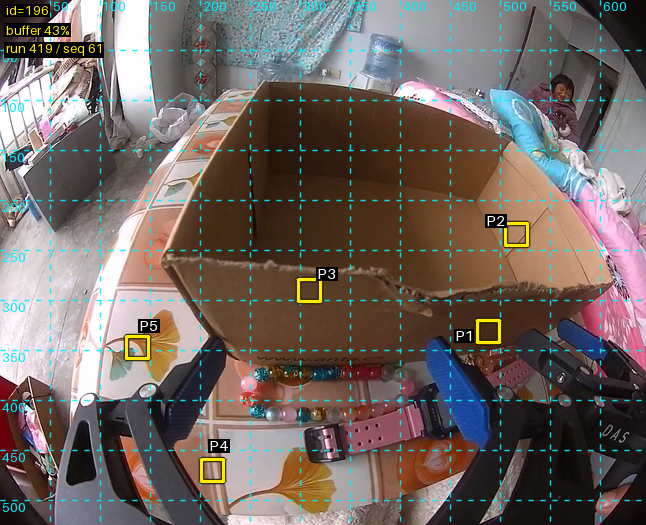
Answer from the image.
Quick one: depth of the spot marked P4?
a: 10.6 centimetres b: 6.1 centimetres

a

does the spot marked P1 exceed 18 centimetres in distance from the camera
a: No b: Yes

a

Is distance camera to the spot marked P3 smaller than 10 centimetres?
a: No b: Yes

b

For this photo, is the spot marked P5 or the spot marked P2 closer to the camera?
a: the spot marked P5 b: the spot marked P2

a

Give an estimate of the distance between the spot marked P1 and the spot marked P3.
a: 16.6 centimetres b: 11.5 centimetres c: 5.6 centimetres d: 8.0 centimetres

b

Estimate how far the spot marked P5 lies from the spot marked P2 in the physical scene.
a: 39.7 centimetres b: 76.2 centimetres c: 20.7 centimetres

a

